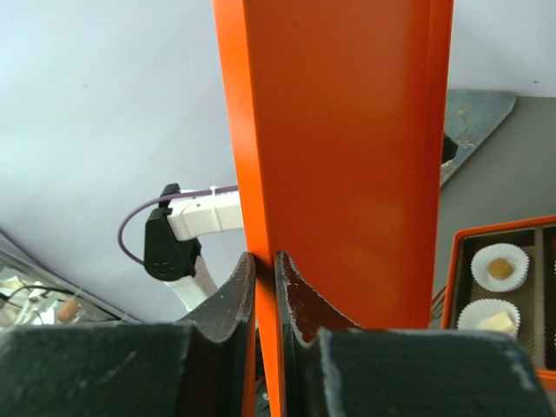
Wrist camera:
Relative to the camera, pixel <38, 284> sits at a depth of 32.7 inches.
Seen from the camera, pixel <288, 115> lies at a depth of 5.9 inches.
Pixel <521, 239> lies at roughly 18.5 inches from the camera.
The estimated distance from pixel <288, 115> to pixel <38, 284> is 36.7 inches.
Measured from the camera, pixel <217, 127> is 33.4 inches away.
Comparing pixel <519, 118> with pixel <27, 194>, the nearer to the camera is pixel <519, 118>.
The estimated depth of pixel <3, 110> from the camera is 28.2 inches.
